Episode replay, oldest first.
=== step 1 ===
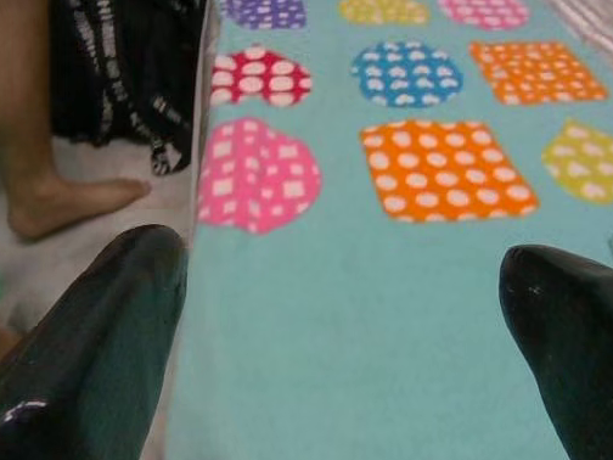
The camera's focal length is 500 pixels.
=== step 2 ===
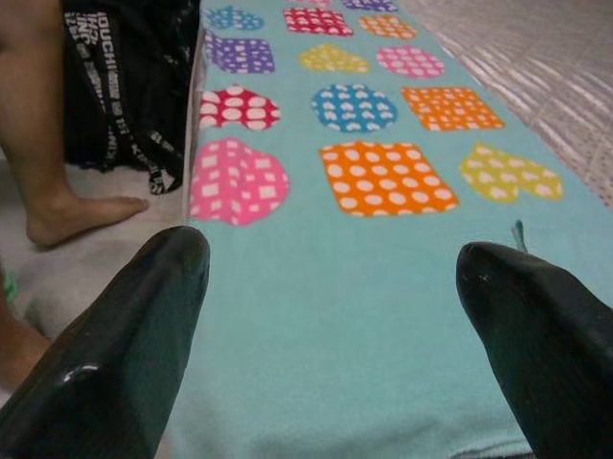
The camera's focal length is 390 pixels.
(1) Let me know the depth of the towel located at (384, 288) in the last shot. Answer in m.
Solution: 0.35 meters
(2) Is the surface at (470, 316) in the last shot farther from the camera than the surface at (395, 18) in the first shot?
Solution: no
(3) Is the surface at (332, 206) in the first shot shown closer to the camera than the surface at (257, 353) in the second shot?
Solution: no
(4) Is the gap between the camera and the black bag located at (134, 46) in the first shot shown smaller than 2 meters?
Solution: yes
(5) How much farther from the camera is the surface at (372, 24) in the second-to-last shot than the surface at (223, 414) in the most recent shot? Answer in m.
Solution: 0.40 meters
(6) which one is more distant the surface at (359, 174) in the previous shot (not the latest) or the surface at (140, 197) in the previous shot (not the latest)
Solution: the surface at (140, 197) in the previous shot (not the latest)
